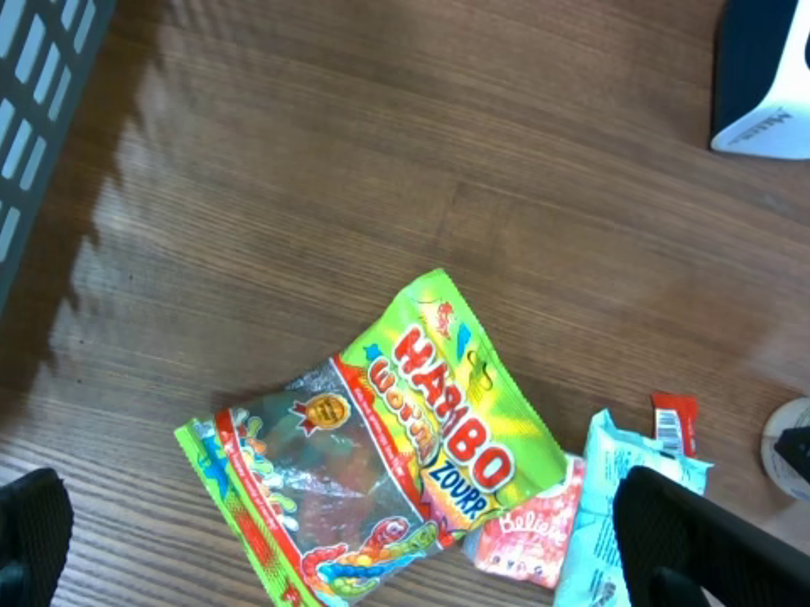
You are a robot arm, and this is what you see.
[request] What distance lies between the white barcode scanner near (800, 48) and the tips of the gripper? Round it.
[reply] 37 centimeters
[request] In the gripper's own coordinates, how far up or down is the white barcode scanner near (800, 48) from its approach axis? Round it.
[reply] up by 7 centimeters
